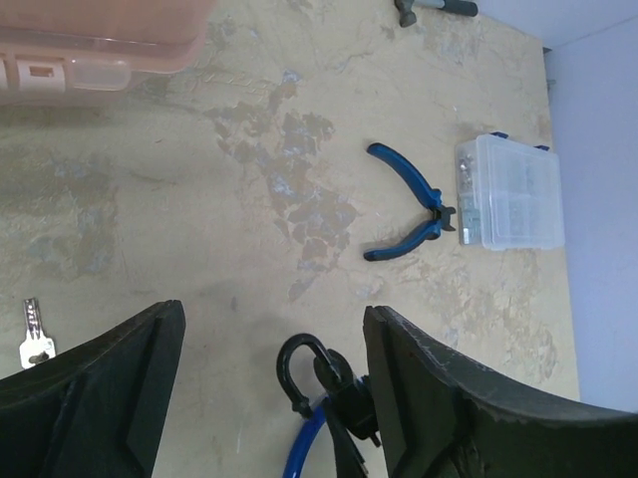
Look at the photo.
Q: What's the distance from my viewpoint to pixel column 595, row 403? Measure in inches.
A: 30.3 inches.
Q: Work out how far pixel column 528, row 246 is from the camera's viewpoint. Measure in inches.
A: 22.5 inches.
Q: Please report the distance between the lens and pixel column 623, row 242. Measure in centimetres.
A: 72.5 centimetres.
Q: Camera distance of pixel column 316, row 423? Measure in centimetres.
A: 36.9 centimetres.
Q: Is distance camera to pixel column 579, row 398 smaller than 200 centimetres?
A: Yes.
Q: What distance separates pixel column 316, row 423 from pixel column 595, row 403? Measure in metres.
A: 0.640 metres.
